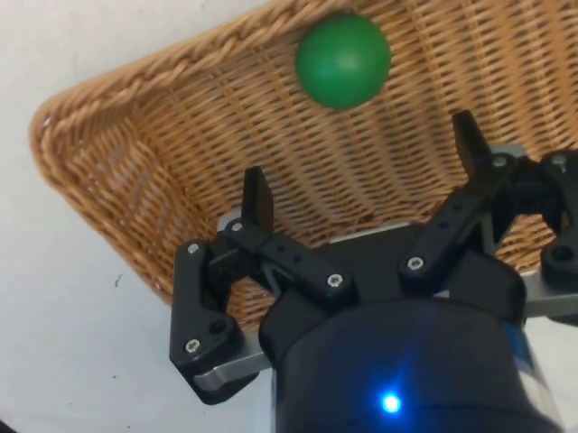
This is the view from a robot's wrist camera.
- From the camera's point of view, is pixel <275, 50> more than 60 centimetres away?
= No.
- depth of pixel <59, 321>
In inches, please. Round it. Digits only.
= 18
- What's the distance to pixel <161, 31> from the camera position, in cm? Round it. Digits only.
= 29
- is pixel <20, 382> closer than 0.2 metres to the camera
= No.
